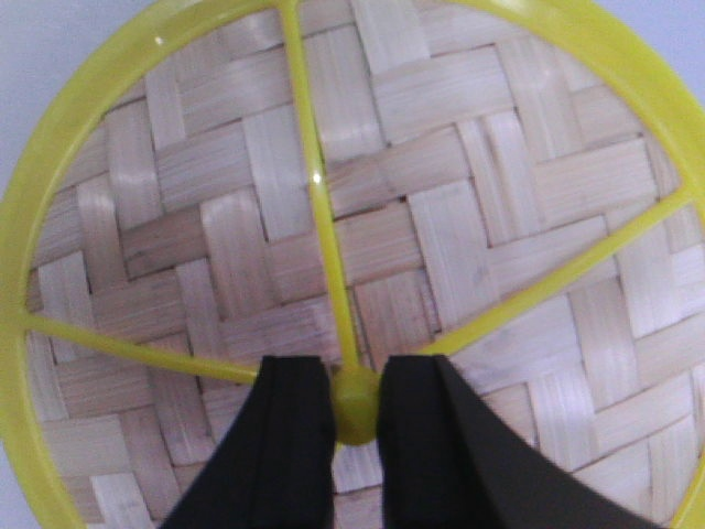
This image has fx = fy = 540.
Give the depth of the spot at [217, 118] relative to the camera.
14.9cm

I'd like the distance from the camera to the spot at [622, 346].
14.7cm

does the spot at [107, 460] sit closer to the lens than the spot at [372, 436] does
no

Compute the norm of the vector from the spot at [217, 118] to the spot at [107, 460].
10.0cm

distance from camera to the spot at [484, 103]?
14.5cm

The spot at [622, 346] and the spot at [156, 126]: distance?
14.1cm

